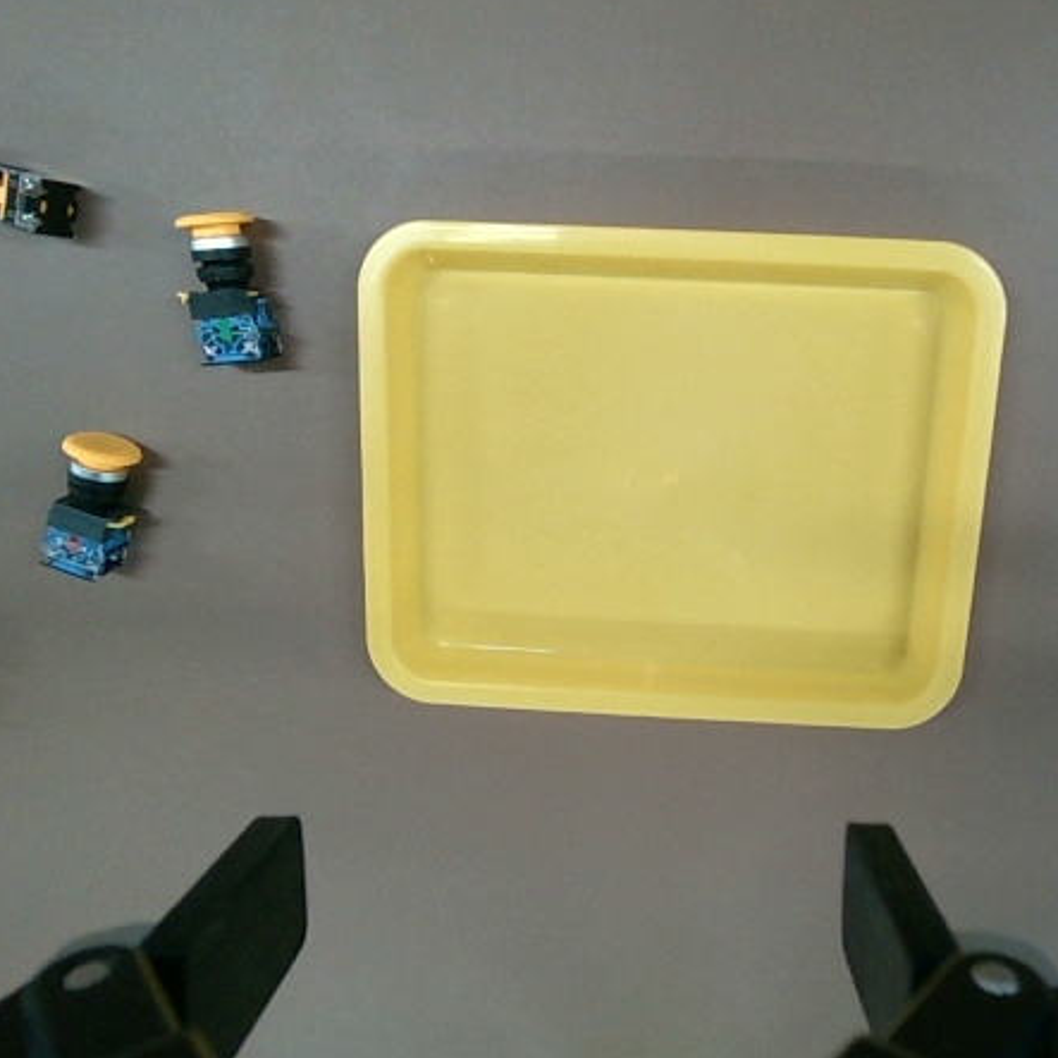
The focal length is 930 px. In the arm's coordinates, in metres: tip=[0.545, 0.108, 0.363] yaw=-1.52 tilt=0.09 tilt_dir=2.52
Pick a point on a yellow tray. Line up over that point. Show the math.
Yellow tray: at (674, 471)
Spot straight below the gripper: (657, 493)
Offset right in the picture ≈ 0.010 m
Offset up in the picture ≈ 0.013 m
Picture right, in the arm's axes = (cos(yaw), sin(yaw)) = (cos(-1.52), sin(-1.52)) = (0.051, -0.999)
Picture up, in the arm's axes = (-sin(yaw), cos(yaw)) = (0.999, 0.051)
Move = offset right × picture right + offset up × picture up = 0.010 × (0.051, -0.999) + 0.013 × (0.999, 0.051) = (0.013, -0.009) m
New position = tip + move = (0.545, 0.108) + (0.013, -0.009) = (0.558, 0.099) m
Length of the move = √(0.013² + (-0.009)²) = 0.016 m
Lined up before moving (within 0.02 m)? 0.016 < 0.02, so yes
